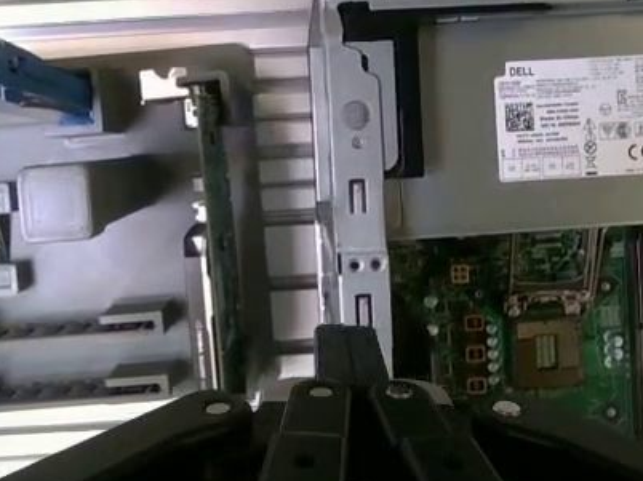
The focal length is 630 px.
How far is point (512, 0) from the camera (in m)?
0.213
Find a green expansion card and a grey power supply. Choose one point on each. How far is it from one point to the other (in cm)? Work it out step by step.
Green expansion card: at (216, 224), depth ≈ 31.5 cm
Grey power supply: at (589, 136), depth ≈ 22.4 cm
Difference in the image plane ≈ 15.1 cm
Depth difference = 31.5 - 22.4 = 9.1 cm
Total distance = √(difference in the image plane² + depth difference²) = √(15.1² + 9.1²) = 17.6 cm
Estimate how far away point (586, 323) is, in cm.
36.9
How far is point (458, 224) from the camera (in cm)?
22.4
